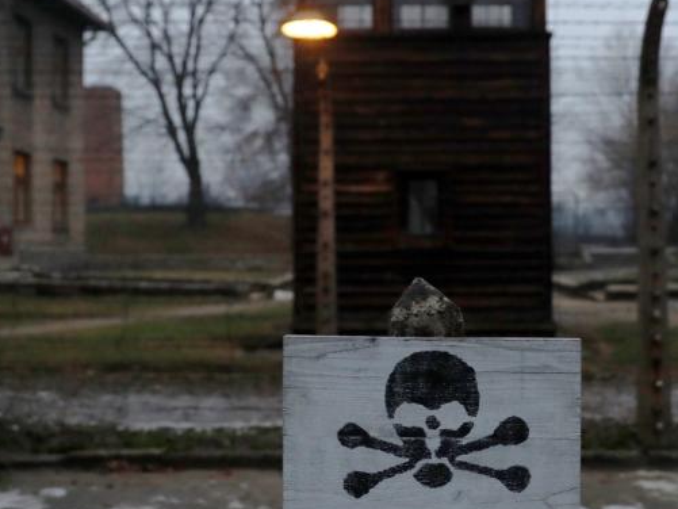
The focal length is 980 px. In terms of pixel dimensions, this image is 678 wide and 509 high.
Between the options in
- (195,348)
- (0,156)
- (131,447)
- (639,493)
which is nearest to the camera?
(639,493)

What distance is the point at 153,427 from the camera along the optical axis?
708 centimetres

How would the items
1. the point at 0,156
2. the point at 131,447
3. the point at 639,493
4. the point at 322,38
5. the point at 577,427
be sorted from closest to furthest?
the point at 577,427 → the point at 639,493 → the point at 131,447 → the point at 322,38 → the point at 0,156

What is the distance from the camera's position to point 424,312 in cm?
198

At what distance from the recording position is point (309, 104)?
12767 mm

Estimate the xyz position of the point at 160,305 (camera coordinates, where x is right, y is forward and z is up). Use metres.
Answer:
(-3.17, 17.85, -0.90)

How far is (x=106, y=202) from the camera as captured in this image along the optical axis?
1000 inches

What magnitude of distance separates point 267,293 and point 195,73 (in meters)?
4.95

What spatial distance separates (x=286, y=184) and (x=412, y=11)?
4192mm

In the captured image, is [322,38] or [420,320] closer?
[420,320]

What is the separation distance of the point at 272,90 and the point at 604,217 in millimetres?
13572

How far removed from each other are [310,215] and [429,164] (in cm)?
169

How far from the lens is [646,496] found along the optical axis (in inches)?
201

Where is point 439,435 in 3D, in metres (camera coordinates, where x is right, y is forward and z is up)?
(0.20, 1.93, -0.36)

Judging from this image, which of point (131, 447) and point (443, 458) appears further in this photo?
point (131, 447)

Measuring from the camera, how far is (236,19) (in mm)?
10489

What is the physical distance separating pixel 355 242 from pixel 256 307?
4658 mm

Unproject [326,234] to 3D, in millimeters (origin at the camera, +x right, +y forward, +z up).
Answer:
(-102, 8649, 174)

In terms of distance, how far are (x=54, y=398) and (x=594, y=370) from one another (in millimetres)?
5085

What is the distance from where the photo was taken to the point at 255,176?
11.3 metres

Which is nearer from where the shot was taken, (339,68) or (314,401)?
(314,401)

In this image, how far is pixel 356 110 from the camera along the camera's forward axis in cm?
1267

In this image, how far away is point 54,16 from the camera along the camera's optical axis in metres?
27.7
